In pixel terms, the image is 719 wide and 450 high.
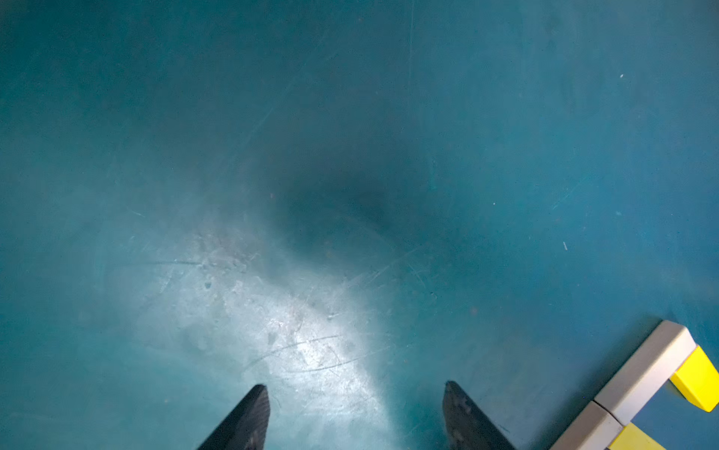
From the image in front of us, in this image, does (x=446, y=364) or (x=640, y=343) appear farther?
(x=640, y=343)

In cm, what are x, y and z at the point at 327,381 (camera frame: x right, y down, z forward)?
(-1.8, 8.8, 15.5)

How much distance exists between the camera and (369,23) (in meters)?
0.12

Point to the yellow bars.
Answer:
[697, 381]

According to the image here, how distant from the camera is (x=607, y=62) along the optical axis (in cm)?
14.8

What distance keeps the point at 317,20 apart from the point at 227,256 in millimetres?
112

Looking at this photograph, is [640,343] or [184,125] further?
[640,343]

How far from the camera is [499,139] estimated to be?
14.4 centimetres

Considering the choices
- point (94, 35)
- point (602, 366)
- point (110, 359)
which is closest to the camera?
point (94, 35)

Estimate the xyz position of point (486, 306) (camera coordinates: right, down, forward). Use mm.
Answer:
(86, 49, 168)

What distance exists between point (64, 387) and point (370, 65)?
21.1cm

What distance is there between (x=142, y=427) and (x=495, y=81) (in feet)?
0.85

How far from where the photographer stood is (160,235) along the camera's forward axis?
0.12 metres

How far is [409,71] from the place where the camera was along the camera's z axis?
4.95 inches

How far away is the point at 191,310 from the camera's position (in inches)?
5.05

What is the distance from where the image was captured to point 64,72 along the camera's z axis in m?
0.10

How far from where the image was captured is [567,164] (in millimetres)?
157

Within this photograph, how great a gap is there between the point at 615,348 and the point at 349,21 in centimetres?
29.7
